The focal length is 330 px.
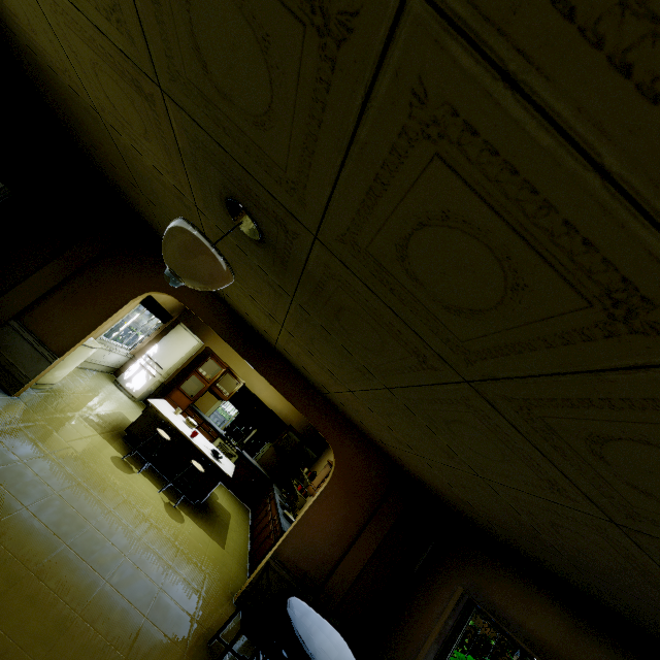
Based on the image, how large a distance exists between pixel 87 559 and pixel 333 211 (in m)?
3.92

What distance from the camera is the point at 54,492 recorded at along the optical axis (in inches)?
138

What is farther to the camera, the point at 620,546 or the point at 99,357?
the point at 99,357

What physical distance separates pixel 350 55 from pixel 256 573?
559cm

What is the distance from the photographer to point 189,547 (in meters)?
4.70

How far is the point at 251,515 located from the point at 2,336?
6306 millimetres

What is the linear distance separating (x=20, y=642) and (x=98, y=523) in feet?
5.30

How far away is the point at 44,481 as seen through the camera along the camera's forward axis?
11.6 feet

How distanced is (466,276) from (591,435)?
0.79m

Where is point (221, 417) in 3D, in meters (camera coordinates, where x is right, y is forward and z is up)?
(-8.45, 25.62, -6.77)

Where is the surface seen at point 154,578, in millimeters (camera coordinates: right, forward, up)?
(-1919, 3602, -2707)

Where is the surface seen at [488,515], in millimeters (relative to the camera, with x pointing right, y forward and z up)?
(1594, 3322, -1864)

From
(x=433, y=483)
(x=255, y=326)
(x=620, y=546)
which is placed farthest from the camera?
(x=255, y=326)

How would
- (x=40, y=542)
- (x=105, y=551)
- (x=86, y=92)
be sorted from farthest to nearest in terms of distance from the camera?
1. (x=105, y=551)
2. (x=40, y=542)
3. (x=86, y=92)

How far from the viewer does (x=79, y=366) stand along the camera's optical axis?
24.1 ft

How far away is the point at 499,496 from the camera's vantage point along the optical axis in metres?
2.59

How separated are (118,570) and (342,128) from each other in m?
4.34

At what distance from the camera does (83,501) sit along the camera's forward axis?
3.73 meters

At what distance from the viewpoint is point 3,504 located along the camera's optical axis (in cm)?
288

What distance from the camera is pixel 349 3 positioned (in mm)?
709

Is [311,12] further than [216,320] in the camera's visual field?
No

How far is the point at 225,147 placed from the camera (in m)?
1.54

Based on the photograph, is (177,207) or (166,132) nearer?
(166,132)
